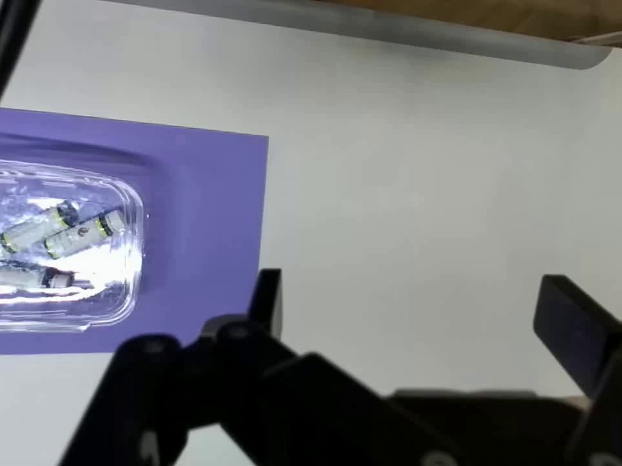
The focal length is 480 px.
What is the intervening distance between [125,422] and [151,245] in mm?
474

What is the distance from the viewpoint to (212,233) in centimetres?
55.2

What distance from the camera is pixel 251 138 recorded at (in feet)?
1.776

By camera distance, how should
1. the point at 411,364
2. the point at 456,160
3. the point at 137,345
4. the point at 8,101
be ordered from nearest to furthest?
the point at 137,345 < the point at 8,101 < the point at 456,160 < the point at 411,364

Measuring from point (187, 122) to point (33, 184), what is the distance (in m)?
0.168

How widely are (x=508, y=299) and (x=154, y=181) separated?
50.5cm

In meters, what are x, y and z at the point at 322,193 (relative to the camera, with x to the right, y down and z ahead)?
(0.015, -0.048, 0.575)

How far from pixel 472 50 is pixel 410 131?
12.6 centimetres

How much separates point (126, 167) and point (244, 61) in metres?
0.172

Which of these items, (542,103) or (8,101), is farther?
(542,103)

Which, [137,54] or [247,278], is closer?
[137,54]

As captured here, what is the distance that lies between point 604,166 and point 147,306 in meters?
0.652

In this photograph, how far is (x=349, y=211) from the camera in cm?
58.8

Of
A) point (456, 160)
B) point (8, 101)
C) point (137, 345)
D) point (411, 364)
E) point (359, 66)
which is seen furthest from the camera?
point (411, 364)

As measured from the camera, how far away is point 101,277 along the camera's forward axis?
1.741 ft

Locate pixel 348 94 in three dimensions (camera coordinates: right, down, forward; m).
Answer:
(0.045, -0.164, 0.559)

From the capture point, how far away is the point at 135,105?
1.658ft

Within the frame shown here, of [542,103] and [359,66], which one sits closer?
[359,66]

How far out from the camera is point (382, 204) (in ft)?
1.963

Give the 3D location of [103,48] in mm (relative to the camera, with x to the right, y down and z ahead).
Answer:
(-209, -186, 487)

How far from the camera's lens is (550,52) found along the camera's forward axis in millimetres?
612

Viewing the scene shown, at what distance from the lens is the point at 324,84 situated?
1.804ft

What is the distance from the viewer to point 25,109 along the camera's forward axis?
1.582ft
